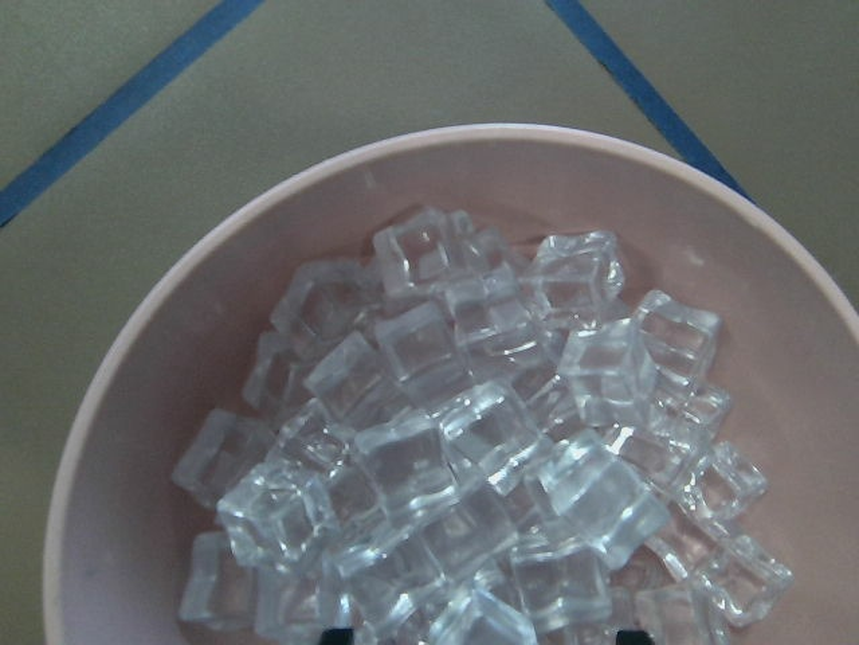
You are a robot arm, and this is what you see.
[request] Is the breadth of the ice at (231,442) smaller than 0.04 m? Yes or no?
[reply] yes
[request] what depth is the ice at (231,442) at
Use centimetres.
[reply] 18.5 cm
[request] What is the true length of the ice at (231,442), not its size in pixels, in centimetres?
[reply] 2.6 cm
